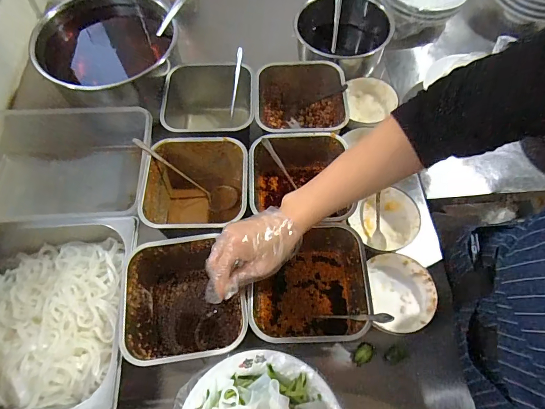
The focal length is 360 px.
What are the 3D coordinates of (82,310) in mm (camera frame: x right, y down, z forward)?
(-268, 149, 501)

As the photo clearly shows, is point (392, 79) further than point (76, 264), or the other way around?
point (392, 79)

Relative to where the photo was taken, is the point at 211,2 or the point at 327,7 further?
the point at 211,2

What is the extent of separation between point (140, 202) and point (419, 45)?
2.314ft

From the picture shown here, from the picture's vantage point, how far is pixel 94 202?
0.64 meters

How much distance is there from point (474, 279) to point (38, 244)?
2.119 ft

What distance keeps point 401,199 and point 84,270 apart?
0.52 metres

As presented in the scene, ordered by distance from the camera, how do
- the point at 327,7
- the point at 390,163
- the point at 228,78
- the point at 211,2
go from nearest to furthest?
1. the point at 390,163
2. the point at 228,78
3. the point at 327,7
4. the point at 211,2

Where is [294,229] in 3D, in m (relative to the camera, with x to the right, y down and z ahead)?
(0.026, 0.030, 0.427)

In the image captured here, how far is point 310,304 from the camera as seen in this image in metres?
0.54

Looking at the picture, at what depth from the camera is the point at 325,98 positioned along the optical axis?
703 mm

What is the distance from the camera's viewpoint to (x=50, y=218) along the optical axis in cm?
52.8

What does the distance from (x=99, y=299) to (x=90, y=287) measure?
24 mm

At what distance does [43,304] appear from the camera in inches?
19.60

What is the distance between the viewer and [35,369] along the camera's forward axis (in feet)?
1.49

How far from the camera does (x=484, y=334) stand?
425 millimetres

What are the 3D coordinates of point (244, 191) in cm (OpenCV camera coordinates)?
(-4.1, -1.9, 52.0)

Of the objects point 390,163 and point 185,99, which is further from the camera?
point 185,99

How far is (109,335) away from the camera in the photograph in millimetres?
500

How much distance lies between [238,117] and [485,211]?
0.53m

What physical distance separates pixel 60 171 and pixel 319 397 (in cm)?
58.7

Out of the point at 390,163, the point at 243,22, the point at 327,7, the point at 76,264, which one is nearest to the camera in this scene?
the point at 390,163

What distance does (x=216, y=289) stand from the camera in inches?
16.94
